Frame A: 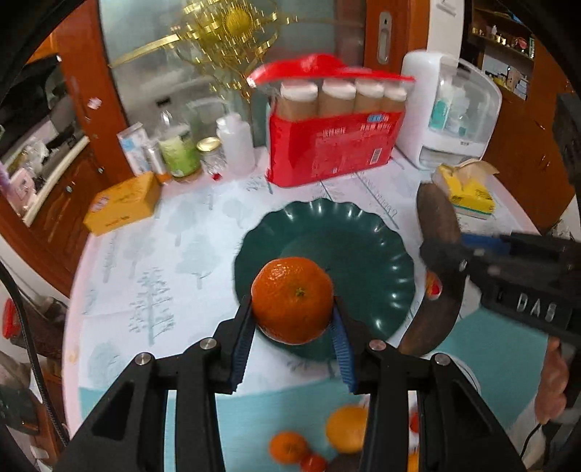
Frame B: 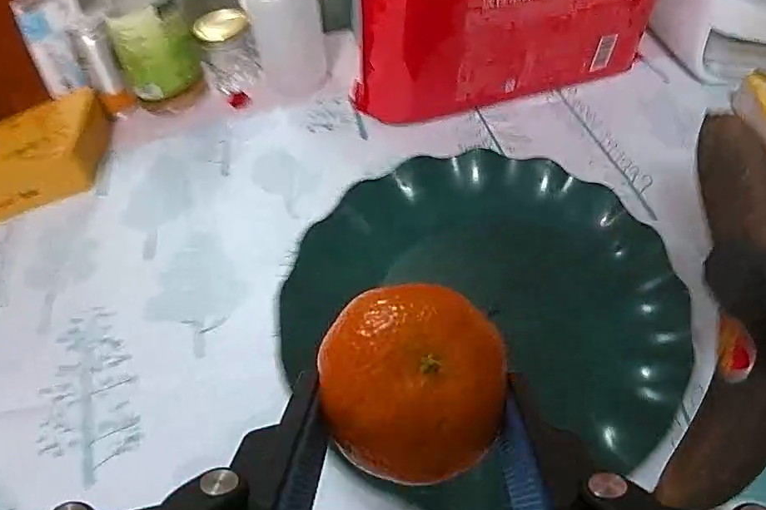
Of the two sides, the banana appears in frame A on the right.
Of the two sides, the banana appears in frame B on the right.
